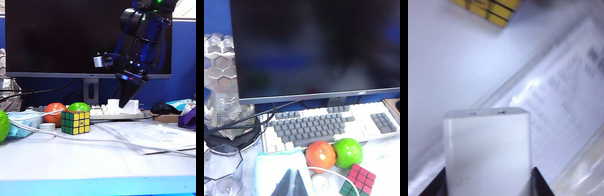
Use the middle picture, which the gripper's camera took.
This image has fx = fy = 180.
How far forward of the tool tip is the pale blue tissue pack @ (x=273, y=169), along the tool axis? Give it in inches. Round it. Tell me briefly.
9 in forward.
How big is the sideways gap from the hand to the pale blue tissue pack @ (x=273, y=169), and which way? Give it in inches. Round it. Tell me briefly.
Maybe 3 in to the left.
